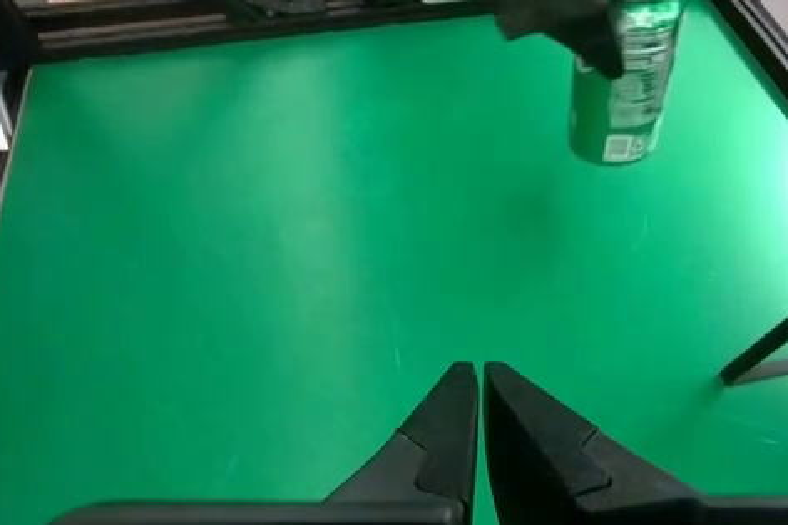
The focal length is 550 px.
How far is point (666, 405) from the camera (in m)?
0.37
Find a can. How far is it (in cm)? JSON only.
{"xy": [616, 107], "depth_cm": 36.0}
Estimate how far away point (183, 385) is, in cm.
36.8
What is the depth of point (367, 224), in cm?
43.9
